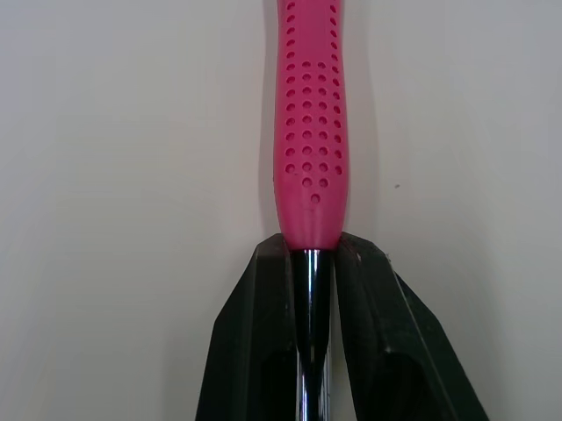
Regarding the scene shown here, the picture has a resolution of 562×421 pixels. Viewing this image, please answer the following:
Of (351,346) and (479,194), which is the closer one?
(351,346)

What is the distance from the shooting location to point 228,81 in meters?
0.109

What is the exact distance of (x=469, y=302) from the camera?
0.093 m

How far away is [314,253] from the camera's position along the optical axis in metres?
0.086

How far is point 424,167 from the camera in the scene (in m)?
0.103

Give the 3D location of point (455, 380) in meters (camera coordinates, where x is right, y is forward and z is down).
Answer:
(0.028, 0.056, 0.028)

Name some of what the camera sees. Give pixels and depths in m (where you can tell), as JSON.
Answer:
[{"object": "hammer", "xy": [310, 131], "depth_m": 0.092}, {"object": "bench", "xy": [115, 175]}]

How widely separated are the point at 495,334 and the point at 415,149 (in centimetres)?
5.6

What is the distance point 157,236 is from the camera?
9.9cm

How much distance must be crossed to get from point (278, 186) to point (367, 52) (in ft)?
0.187

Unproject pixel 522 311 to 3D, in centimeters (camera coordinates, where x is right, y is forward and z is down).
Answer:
(6.5, 9.2, 2.7)

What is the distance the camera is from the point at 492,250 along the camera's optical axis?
0.317 ft

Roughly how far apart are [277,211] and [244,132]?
0.026 meters

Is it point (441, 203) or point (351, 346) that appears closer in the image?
point (351, 346)

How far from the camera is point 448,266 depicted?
0.096 metres

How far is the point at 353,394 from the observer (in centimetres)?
7.4

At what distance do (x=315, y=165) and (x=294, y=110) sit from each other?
17mm
